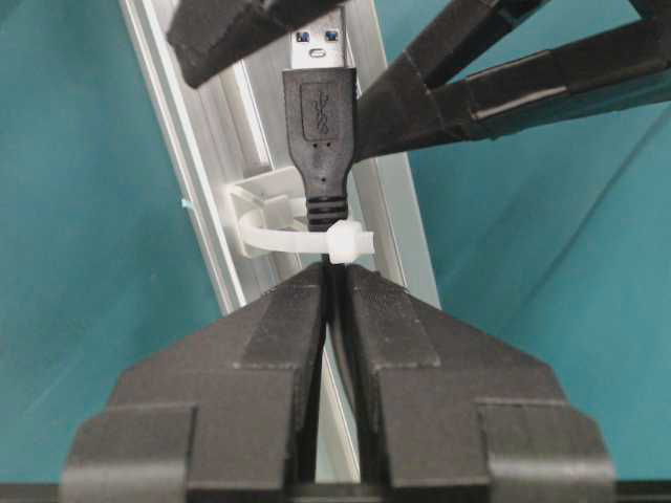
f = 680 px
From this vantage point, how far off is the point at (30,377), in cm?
18.4 centimetres from the camera.
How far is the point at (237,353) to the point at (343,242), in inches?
That's roughly 1.8 inches.
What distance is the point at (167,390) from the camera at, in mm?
It's about 83 millimetres away.
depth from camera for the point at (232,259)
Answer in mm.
I'd say 173 millimetres.
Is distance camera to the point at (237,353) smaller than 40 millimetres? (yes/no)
no
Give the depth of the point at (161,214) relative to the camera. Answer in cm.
It's roughly 19.1 centimetres from the lens.
